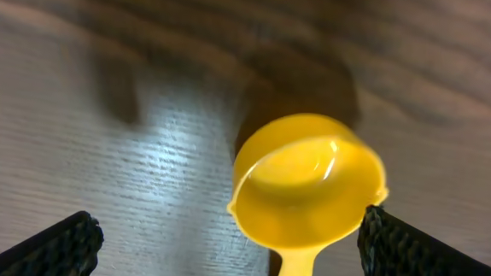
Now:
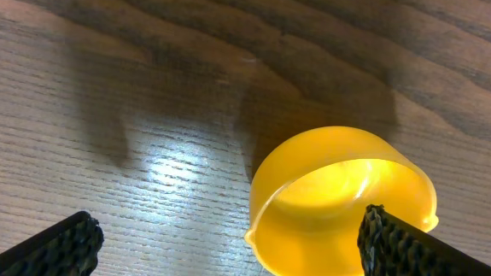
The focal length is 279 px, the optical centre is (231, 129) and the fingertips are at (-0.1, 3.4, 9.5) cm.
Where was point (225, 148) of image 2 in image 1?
[211, 136]
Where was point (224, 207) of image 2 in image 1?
[211, 187]
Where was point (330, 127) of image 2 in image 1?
[300, 114]
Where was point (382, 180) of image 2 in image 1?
[345, 162]
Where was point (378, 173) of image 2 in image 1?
[342, 156]
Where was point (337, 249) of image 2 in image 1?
[310, 223]
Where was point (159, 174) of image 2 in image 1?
[154, 158]
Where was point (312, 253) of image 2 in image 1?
[287, 225]
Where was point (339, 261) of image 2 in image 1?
[311, 232]
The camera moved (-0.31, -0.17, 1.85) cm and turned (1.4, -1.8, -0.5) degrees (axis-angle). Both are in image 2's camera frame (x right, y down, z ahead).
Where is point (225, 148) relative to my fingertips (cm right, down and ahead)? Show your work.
Same point in image 1: (211, 136)
Lens distortion: small
Without the rotation = (211, 136) rotated by (-1.4, 1.8, 0.5) degrees = (220, 143)
Parallax in x = 220 - 225 = -5 px, too small to triangulate
Depth: about 11.9 cm
Right of the camera = (x - centre x) * depth / focal length = (225 - 231) * 11.9 / 279 = -0.3 cm
Down from the camera = (y - centre y) * depth / focal length = (148 - 129) * 11.9 / 279 = 0.8 cm
From the fingertips = (right, down, depth) - fingertips = (-0.3, 0.8, 11.9) - (-0.1, 3.4, 9.5) = (-0.2, -2.6, 2.4) cm
Between the fingers? no
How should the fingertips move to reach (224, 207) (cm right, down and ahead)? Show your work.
Same point in image 1: (211, 187)
Lens distortion: small
Without the rotation = (211, 187) rotated by (-1.4, 1.8, 0.5) degrees = (219, 194)
Parallax in y = 194 - 207 = -13 px
Pixels from centre = 194 - 129 = 65 px
Depth = (focal length * move down - pixels from centre * move ahead) / parallax = (279 * (-0.17) - 65 * 1.85) / (-13) = (-47.43 - 120.25) / (-13) = -167.68 / (-13) = 12.9 cm
Right of the camera = (x - centre x) * depth / focal length = (224 - 231) * 12.9 / 279 = -0.3 cm
Down from the camera = (y - centre y) * depth / focal length = (207 - 129) * 12.9 / 279 = 3.6 cm
From the fingertips = (right, down, depth) - fingertips = (-0.3, 3.6, 12.9) - (-0.1, 3.4, 9.5) = (-0.2, 0.2, 3.4) cm
Between the fingers? no
